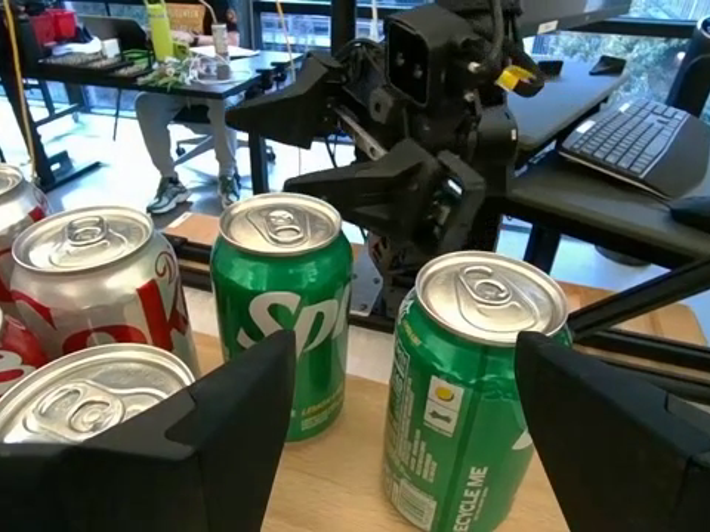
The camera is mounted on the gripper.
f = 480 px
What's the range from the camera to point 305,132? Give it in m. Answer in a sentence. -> The distance from the camera to point 305,132 is 0.331 m.
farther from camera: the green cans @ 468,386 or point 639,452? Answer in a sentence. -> Of the green cans @ 468,386 and point 639,452, the more distant from the viewpoint is the green cans @ 468,386.
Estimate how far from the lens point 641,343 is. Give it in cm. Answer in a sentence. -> Seen from the camera, point 641,343 lies at a depth of 52.4 cm.
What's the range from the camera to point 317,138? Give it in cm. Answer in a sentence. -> The camera sees point 317,138 at a depth of 34.0 cm.
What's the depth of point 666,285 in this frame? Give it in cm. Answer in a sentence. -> The distance between the lens and point 666,285 is 43.0 cm.
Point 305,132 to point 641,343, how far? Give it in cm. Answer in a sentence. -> The vector from point 305,132 to point 641,343 has a length of 43.5 cm.
